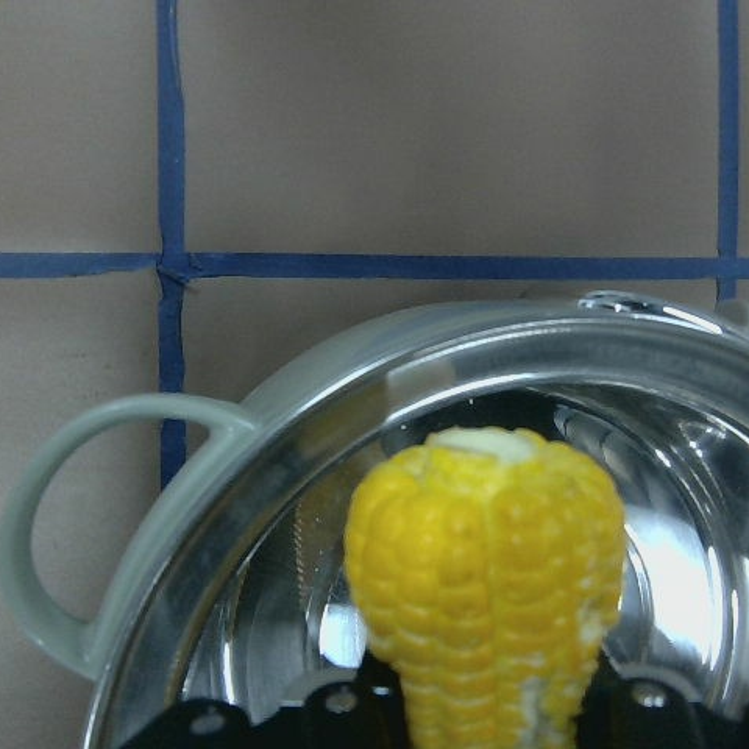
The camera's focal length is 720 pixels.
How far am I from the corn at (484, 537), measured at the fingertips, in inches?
2.3 in.
